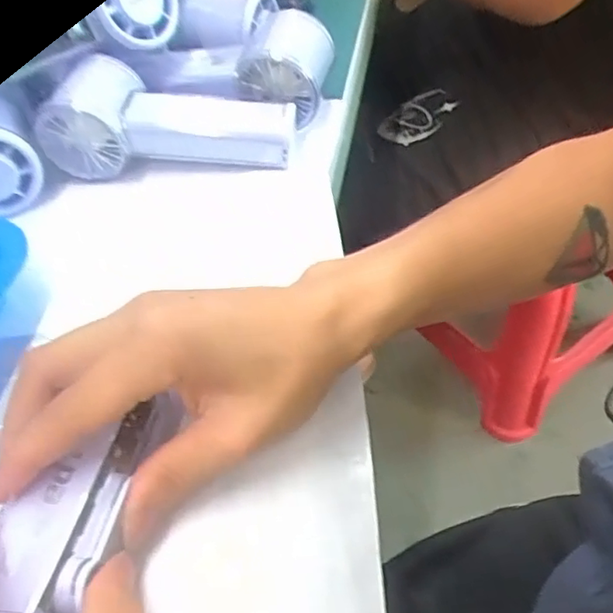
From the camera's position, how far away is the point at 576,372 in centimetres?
98.6

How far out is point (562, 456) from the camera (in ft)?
3.316

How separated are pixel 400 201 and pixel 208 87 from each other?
14.79 inches

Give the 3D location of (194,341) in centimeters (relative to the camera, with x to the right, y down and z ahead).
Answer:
(-3.9, 1.2, 21.3)

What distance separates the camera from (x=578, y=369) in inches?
38.63

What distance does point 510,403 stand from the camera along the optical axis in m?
1.016

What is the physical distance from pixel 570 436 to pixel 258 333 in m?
0.931

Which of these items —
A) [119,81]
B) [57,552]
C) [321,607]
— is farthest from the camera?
[119,81]

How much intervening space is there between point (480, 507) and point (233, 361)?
911mm

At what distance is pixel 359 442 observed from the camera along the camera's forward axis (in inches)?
11.15

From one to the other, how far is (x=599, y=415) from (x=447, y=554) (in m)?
0.734

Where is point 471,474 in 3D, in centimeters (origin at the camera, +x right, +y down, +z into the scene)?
(27.4, 27.9, 102.8)

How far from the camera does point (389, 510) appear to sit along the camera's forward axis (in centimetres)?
101.7

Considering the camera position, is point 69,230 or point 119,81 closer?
point 119,81

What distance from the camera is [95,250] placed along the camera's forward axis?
1.398 ft

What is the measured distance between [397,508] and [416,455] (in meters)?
0.091

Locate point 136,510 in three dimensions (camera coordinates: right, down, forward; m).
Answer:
(-0.062, 0.074, 0.224)

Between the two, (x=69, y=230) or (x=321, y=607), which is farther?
(x=69, y=230)

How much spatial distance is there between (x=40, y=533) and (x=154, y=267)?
26.1 centimetres

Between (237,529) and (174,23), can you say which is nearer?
(237,529)

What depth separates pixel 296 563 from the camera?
9.74 inches

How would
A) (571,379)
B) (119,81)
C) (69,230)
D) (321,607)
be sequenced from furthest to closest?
(571,379) → (69,230) → (119,81) → (321,607)

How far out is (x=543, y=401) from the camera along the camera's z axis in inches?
39.40
